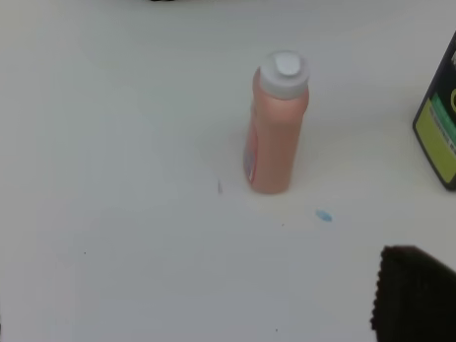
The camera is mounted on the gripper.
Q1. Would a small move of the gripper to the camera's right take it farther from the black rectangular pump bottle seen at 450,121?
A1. no

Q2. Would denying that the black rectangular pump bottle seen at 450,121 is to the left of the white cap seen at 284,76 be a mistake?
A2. no

